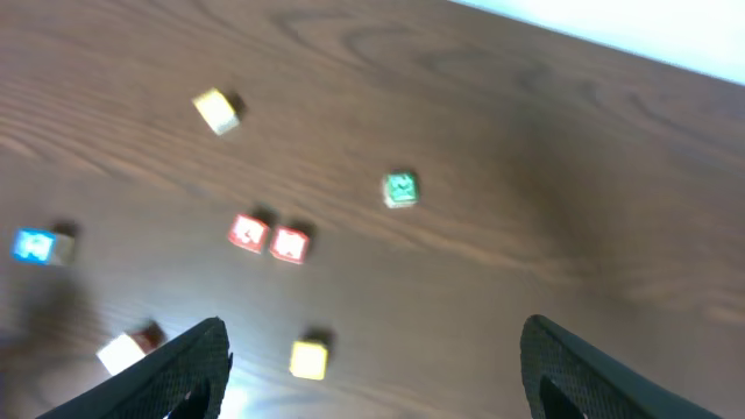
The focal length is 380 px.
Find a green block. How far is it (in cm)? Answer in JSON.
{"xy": [399, 182], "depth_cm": 42.9}
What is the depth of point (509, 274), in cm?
45.6
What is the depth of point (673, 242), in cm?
49.2
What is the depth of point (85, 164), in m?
0.420
